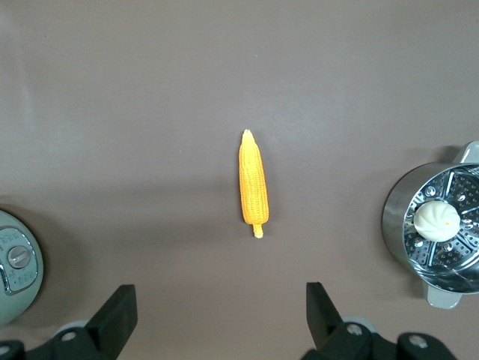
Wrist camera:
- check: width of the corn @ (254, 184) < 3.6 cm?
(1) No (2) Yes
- 1
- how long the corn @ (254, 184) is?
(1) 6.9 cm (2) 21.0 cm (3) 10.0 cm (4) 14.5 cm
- 2
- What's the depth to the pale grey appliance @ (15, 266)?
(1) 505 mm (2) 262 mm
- 1
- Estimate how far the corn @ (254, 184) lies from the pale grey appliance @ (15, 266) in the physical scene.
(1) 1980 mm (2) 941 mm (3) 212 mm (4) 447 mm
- 4
